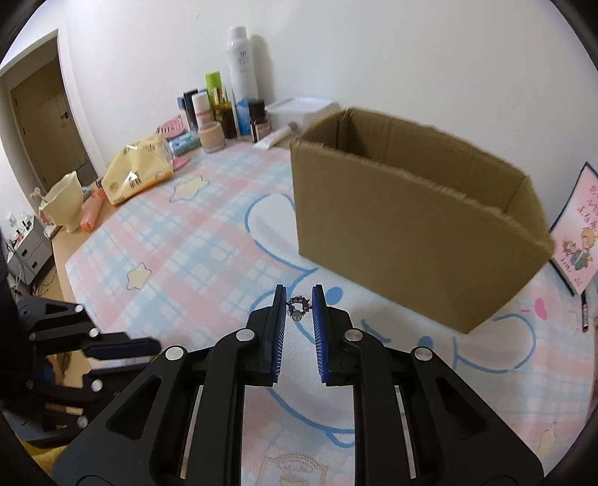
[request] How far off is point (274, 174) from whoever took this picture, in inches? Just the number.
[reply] 12.6
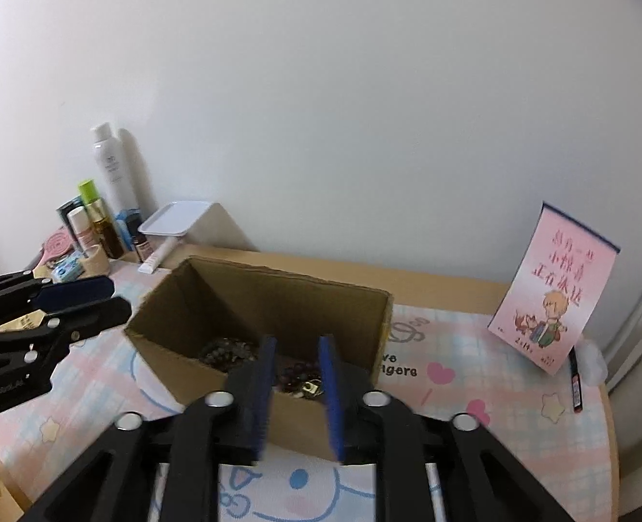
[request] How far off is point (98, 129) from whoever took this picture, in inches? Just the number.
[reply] 13.4
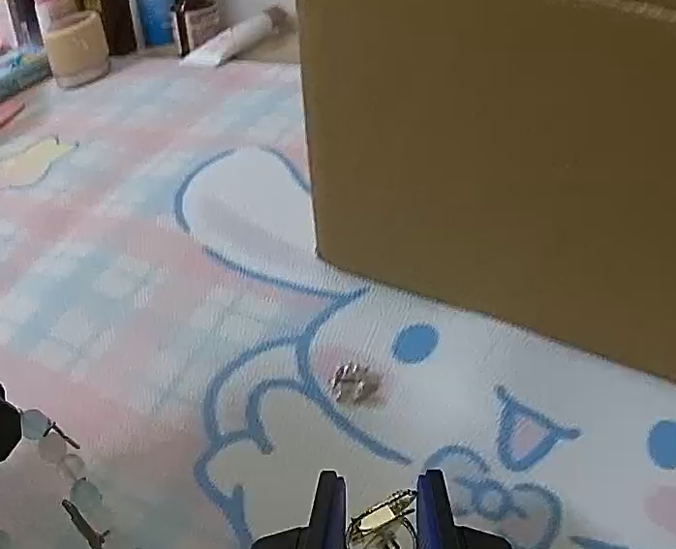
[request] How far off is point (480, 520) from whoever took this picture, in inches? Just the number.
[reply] 5.8
